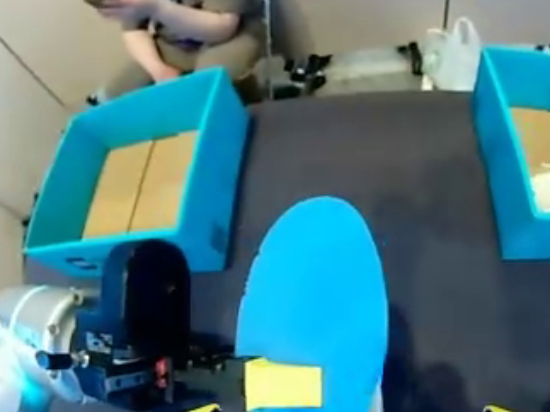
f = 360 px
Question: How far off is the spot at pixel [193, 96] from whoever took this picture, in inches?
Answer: Approx. 24.4 in.

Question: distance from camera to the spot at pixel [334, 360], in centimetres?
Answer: Approx. 17.4 cm.

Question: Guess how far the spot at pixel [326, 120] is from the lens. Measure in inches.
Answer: Approx. 24.6 in.

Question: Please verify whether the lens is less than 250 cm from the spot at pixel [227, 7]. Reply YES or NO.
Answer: YES.

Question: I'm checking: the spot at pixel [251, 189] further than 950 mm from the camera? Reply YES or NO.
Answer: NO.

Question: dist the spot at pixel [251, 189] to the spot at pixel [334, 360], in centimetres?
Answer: Approx. 44.3 cm.

